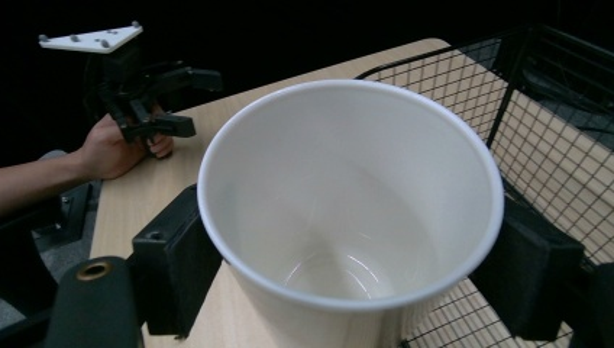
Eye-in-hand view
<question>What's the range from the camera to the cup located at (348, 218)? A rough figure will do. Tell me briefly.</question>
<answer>About 0.13m.</answer>
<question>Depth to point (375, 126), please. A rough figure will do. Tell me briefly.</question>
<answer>Depth: 0.09m.</answer>
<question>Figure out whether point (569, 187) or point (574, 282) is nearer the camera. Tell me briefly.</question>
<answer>That would be point (574, 282).</answer>
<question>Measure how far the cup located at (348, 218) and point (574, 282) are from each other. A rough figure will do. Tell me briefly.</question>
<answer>roughly 0.07m</answer>
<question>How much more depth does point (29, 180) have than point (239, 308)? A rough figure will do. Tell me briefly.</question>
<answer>0.10m farther.</answer>
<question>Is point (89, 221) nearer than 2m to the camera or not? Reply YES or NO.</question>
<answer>YES</answer>
